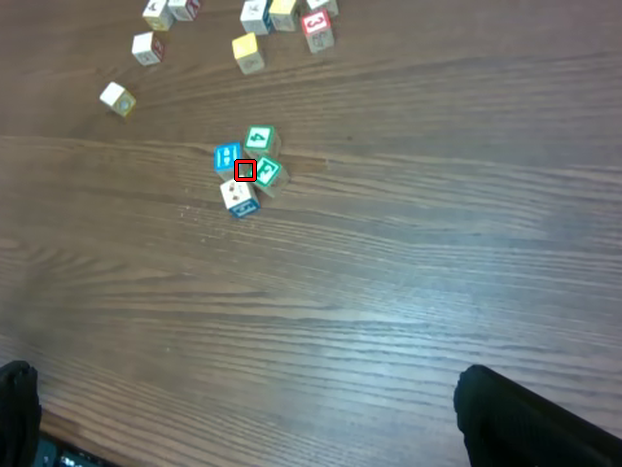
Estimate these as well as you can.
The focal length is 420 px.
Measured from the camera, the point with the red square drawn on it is 47.0cm away.
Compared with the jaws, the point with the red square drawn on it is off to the left.
